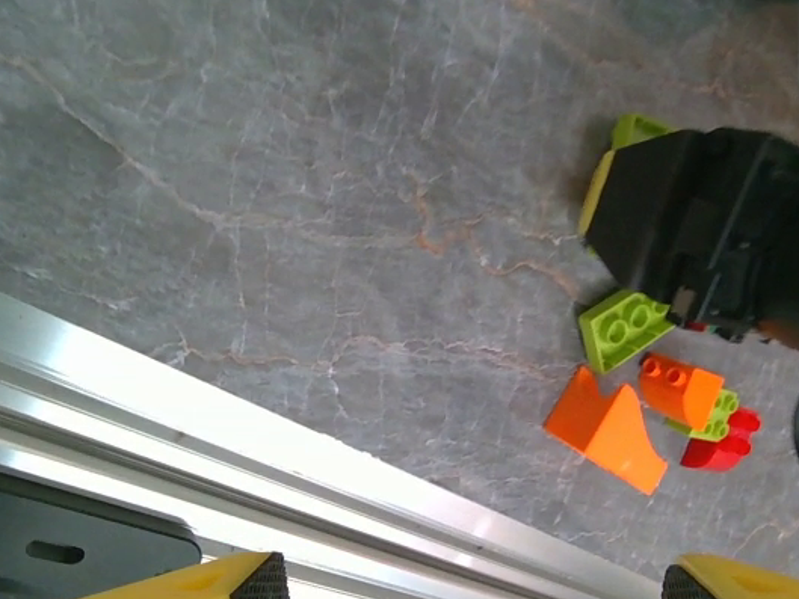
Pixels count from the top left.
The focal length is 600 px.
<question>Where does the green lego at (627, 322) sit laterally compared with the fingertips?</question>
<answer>0.08 metres right.</answer>
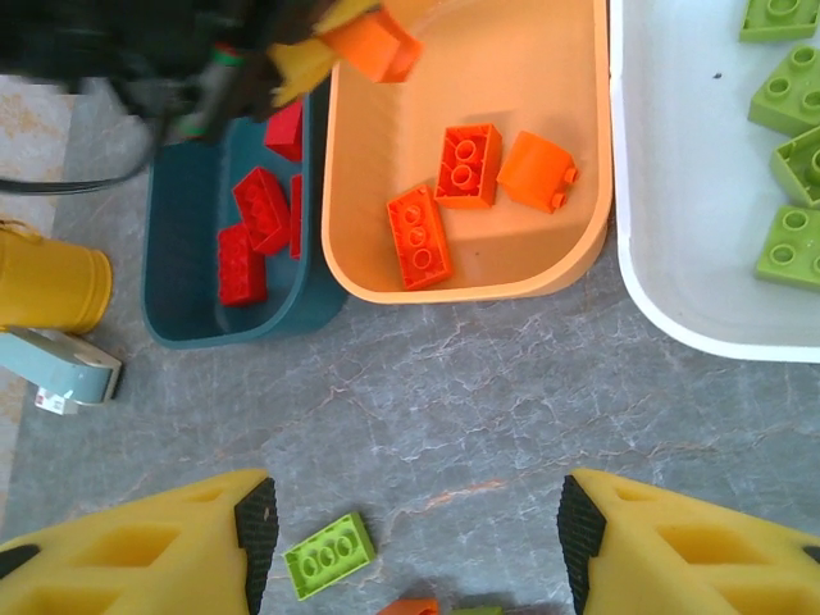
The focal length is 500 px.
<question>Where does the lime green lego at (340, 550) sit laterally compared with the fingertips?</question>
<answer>0.05 metres left.</answer>
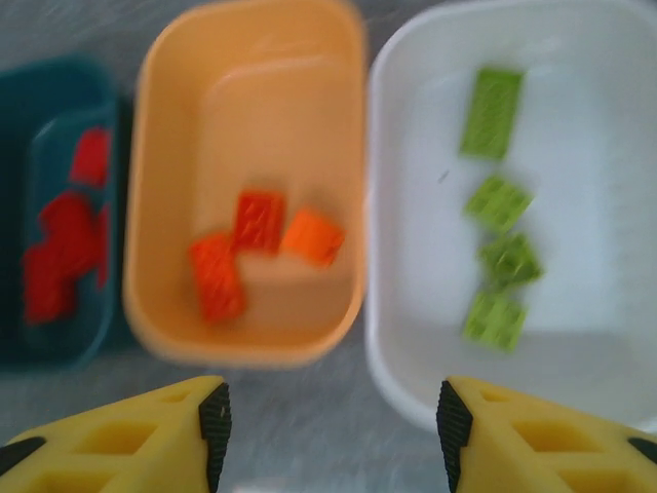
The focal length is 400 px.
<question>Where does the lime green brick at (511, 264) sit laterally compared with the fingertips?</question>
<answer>0.11 metres right.</answer>
